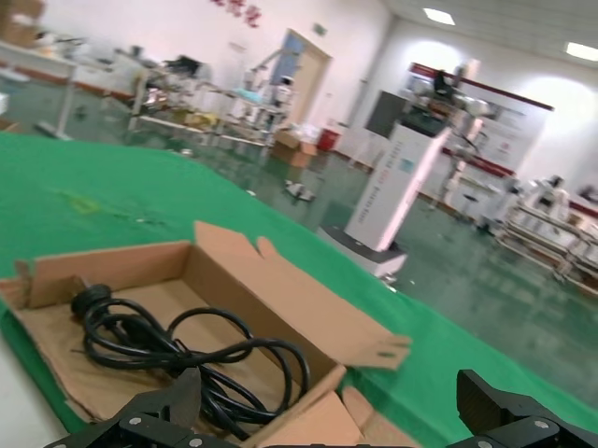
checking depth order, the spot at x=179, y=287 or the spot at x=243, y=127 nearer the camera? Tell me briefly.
It's the spot at x=179, y=287.
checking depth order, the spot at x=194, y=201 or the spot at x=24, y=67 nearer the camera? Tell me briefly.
It's the spot at x=194, y=201.
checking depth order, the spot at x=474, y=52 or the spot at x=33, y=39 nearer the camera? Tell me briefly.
It's the spot at x=33, y=39.
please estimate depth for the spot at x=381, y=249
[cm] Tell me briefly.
Roughly 264 centimetres from the viewpoint.
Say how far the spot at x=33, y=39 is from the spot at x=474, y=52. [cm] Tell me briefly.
Just about 619 centimetres.
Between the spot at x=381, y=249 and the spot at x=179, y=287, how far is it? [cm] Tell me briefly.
They're about 231 centimetres apart.
